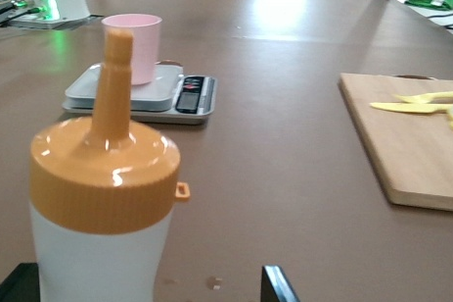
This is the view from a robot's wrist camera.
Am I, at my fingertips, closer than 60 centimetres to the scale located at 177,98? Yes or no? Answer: Yes.
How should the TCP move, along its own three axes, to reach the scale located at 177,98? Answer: 1.3 centimetres to the right, 6.8 centimetres up, 37.2 centimetres forward.
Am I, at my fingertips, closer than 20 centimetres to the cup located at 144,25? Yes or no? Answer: No.
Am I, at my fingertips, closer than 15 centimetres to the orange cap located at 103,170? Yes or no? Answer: Yes.
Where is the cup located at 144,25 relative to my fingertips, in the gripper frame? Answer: 2.9 centimetres to the left, 15.9 centimetres up, 33.1 centimetres forward.
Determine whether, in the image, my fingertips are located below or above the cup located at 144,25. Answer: Below.
